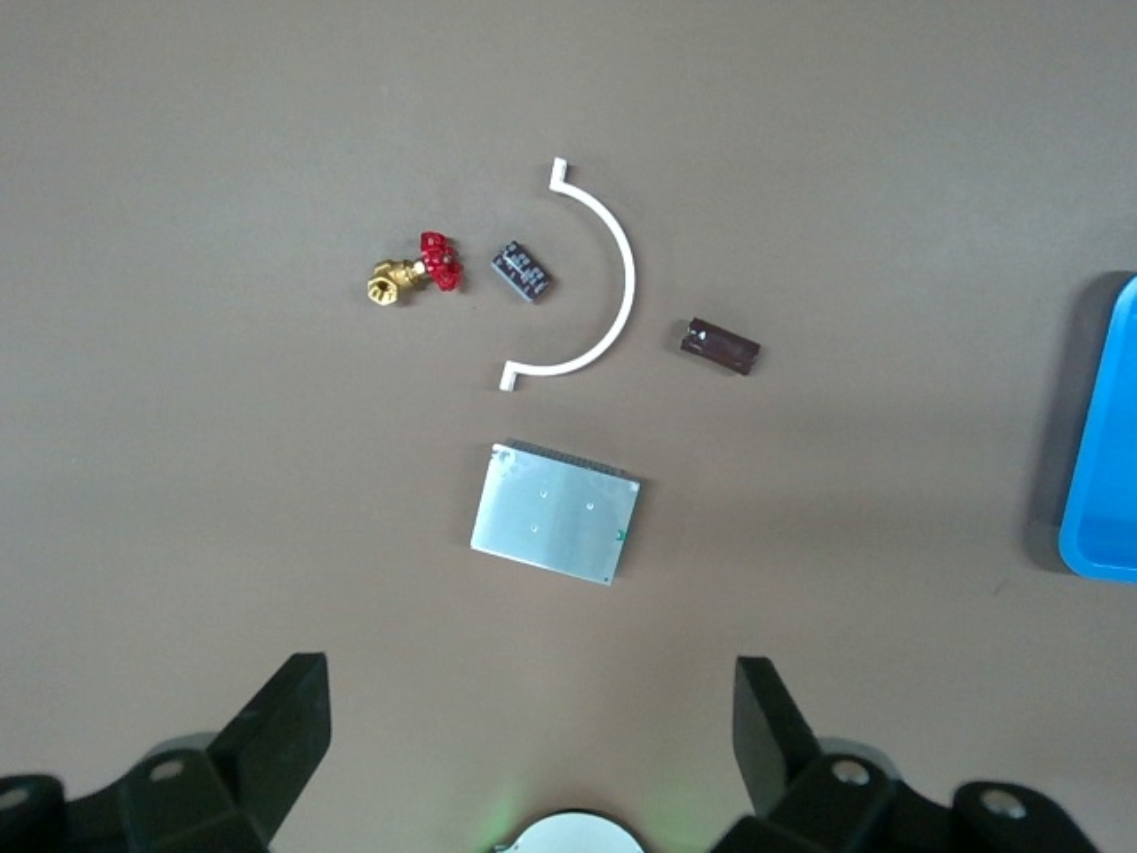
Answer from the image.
the silver box at (555,510) measured width:
128 mm.
